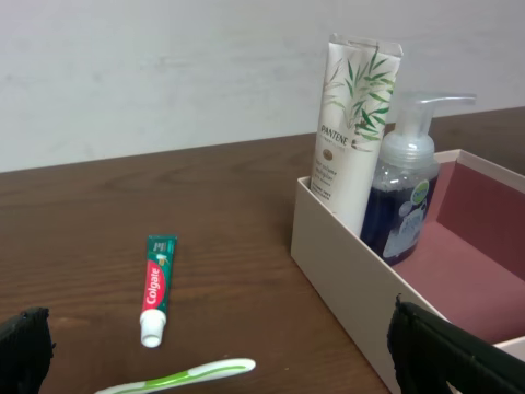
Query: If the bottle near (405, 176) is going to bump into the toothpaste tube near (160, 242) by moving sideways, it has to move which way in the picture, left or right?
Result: left
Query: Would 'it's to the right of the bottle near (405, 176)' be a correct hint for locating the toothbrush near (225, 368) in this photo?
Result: no
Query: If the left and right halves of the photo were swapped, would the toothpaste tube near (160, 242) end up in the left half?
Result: no
